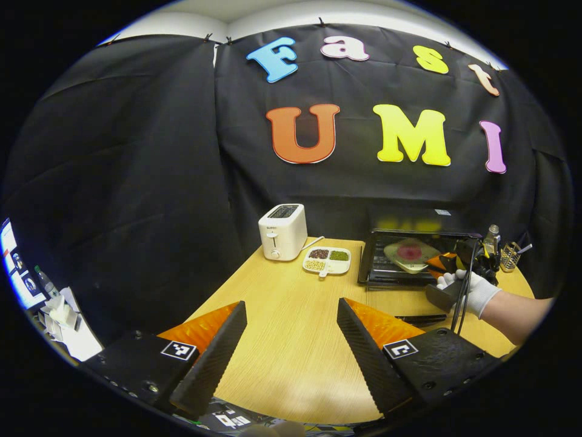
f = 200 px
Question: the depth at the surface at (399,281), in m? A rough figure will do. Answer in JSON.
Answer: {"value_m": 0.43}

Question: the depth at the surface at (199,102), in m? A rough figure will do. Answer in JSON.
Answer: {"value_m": 0.60}

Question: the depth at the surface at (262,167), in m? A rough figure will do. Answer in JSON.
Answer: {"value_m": 0.77}

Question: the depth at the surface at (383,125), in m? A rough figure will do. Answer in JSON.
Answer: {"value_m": 0.61}

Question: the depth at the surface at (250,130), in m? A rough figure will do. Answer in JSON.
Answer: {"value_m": 0.71}

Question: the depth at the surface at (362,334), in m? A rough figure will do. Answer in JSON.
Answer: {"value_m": 0.09}

